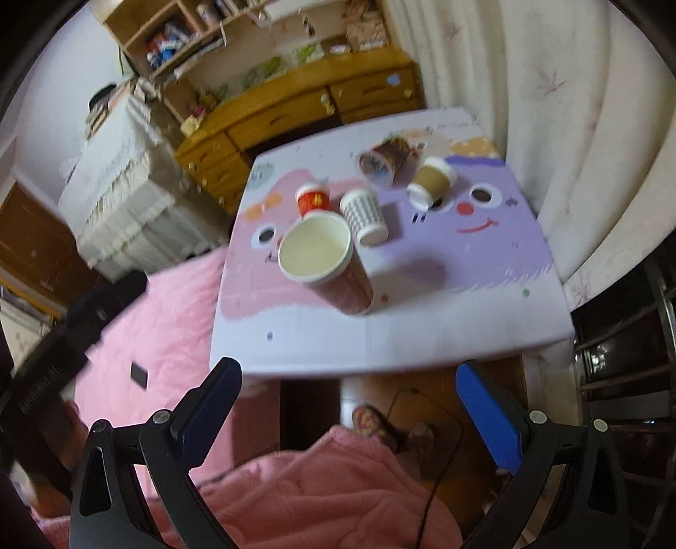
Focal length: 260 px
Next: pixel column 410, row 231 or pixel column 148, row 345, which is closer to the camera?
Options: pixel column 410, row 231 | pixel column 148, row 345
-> pixel column 410, row 231
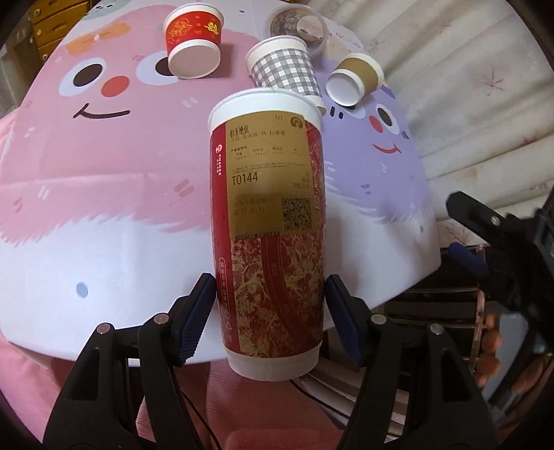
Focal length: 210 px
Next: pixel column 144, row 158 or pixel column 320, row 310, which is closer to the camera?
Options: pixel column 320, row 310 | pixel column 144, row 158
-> pixel column 320, row 310
